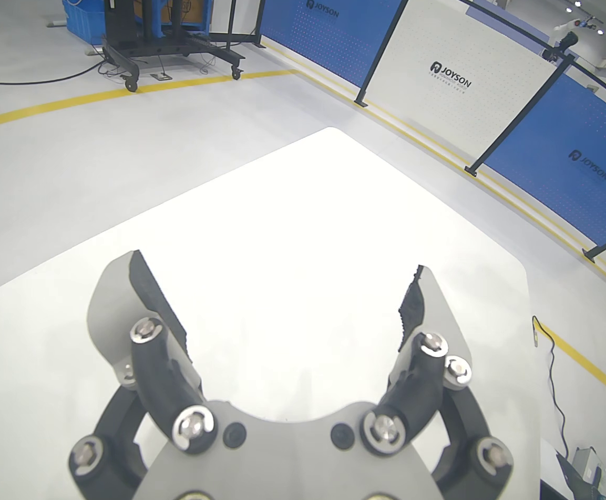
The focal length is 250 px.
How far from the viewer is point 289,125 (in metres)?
2.02

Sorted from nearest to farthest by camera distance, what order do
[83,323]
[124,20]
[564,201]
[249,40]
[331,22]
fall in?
[83,323] < [124,20] < [564,201] < [331,22] < [249,40]

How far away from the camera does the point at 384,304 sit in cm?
35.9

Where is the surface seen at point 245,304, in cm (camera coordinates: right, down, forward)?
(-6.5, 6.1, 27.7)

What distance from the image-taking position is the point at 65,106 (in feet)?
4.32

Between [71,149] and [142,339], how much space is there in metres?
1.62

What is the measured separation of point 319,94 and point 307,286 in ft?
9.61

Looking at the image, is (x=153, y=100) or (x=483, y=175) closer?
(x=153, y=100)

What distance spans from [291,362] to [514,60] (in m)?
3.04

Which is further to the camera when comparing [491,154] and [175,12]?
[491,154]

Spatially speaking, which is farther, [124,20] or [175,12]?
[175,12]

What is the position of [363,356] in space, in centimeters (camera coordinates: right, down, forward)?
(7.2, 12.6, 29.5)

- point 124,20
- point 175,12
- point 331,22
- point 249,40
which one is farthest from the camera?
point 249,40

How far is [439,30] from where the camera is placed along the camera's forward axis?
2210 mm

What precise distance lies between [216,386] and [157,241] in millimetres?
173

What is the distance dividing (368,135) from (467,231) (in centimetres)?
211.0

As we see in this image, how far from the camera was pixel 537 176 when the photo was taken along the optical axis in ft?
7.83

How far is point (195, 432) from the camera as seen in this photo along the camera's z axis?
5.4cm

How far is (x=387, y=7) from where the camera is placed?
7.635ft

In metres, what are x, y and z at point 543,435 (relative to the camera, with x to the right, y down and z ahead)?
(1.099, 0.837, 1.046)

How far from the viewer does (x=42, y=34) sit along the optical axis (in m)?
1.75

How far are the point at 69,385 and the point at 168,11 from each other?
3.08 meters

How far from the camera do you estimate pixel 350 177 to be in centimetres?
53.7
